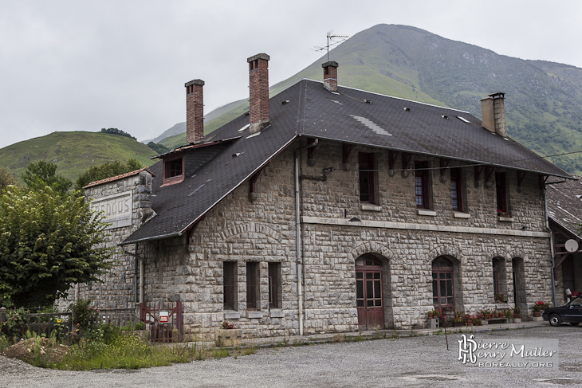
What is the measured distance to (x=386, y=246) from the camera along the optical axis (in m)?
19.4

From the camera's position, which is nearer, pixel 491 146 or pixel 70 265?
pixel 70 265

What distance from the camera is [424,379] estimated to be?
9.01 meters

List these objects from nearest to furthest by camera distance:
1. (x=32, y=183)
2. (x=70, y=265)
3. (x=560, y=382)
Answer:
1. (x=560, y=382)
2. (x=70, y=265)
3. (x=32, y=183)

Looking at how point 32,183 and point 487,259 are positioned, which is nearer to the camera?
point 487,259

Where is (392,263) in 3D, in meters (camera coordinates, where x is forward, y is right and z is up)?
(19.45, 3.13, -2.14)

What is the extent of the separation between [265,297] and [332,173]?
14.0ft

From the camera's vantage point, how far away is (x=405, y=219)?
65.7 feet

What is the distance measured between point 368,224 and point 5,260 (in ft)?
32.9

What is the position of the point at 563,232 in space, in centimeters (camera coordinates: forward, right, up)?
(2419, 1042, -146)

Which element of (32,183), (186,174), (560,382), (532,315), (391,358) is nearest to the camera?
(560,382)

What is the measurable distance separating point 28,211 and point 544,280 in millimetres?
18321

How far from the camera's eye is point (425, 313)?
19969mm

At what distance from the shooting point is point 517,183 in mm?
23516

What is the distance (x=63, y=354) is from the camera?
11.6 meters

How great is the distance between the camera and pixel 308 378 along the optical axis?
949 cm

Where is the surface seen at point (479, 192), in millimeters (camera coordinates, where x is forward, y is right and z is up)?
(22172, 6616, 56)

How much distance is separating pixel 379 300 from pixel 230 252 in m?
5.51

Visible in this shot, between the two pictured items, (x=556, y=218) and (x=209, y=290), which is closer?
(x=209, y=290)

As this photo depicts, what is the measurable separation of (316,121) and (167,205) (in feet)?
16.3

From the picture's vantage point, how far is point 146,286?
56.5ft

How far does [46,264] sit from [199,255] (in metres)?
3.65

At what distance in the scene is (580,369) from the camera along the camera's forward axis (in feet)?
32.7
